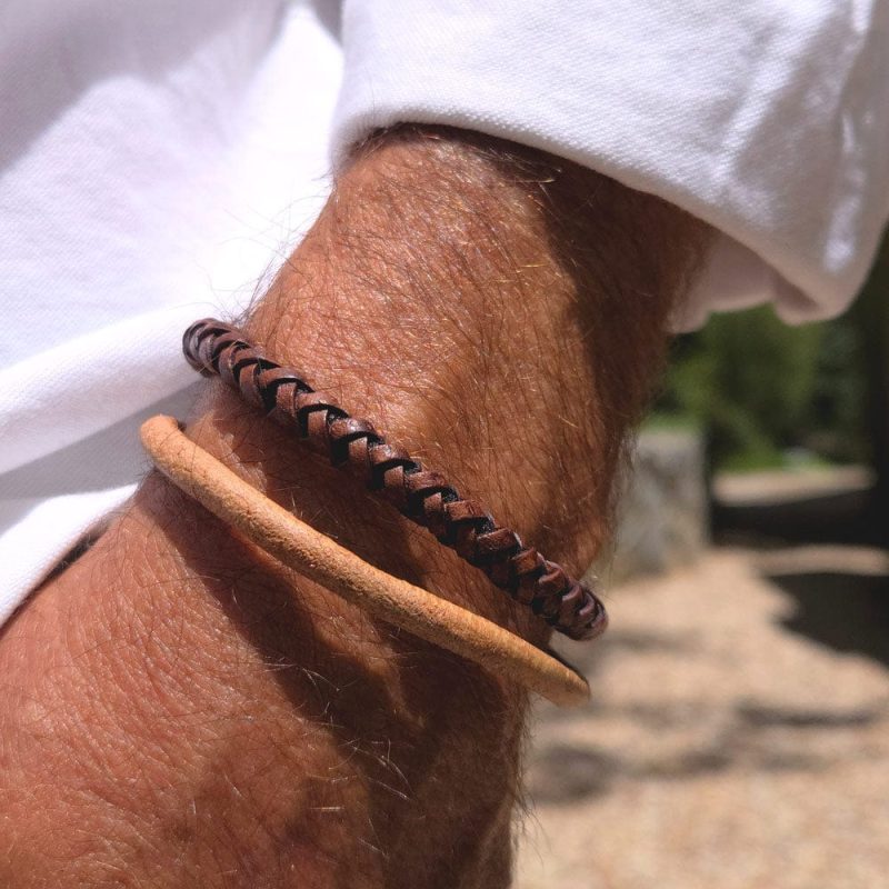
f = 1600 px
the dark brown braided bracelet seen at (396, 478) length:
0.066 m
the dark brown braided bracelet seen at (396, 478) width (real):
0.006 m
